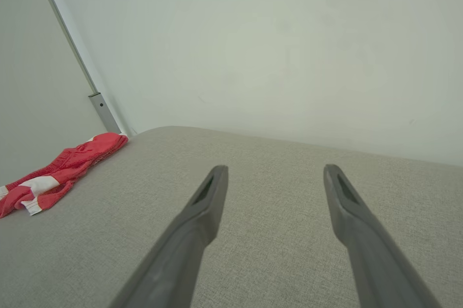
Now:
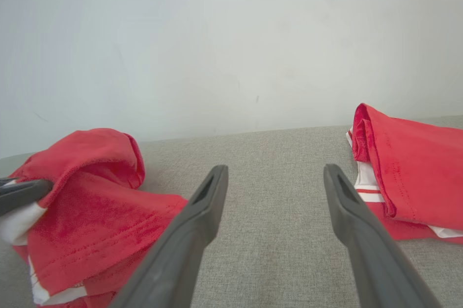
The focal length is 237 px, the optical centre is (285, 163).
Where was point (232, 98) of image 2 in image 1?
[386, 116]
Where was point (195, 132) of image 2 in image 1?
[333, 140]
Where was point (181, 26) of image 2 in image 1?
[361, 40]
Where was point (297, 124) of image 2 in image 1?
[450, 157]
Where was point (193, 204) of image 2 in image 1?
on the gripper
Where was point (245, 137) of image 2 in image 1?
[411, 164]
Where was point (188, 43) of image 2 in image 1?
[362, 57]
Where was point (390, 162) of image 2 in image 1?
out of view
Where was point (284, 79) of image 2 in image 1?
[454, 108]
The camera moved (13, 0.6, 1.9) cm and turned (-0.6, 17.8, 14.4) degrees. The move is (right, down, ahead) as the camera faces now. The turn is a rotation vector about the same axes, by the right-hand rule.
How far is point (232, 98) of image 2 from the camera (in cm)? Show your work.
Same point in image 1: (386, 116)
Lens distortion: small
Corrected for the turn = (386, 116) rotated by (0.6, -17.8, -14.4) degrees = (294, 104)
Shift in x = 294 - 232 = 62 px
Pixels from centre = 294 - 285 = 9 px
Depth = (focal length × move right - pixels from centre × move ahead) / shift = (237 × 13 - 9 × 1.9) / 62 = (3081 - 17.1) / 62 = 3063.9 / 62 = 49.4 cm
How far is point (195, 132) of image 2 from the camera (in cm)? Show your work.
Same point in image 1: (333, 140)
Lens distortion: small
Corrected for the turn = (333, 140) rotated by (0.6, -17.8, -14.4) degrees = (252, 136)
Shift in x = 252 - 195 = 57 px
Pixels from centre = 252 - 285 = -33 px
Depth = (focal length × move right - pixels from centre × move ahead) / shift = (237 × 13 - (-33) × 1.9) / 57 = (3081 - (-62.7)) / 57 = 3143.7 / 57 = 55.2 cm
